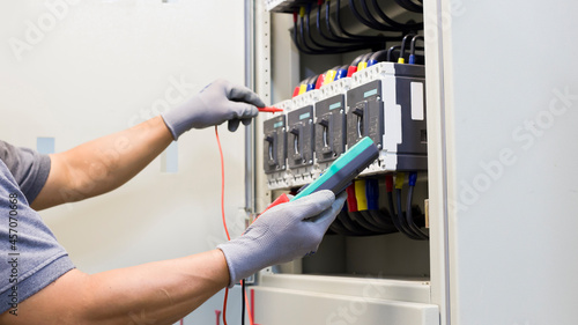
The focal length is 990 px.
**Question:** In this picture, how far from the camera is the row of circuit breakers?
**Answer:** 1.51 m.

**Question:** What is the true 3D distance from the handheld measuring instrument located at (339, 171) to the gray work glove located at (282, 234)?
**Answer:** 0.12 m.

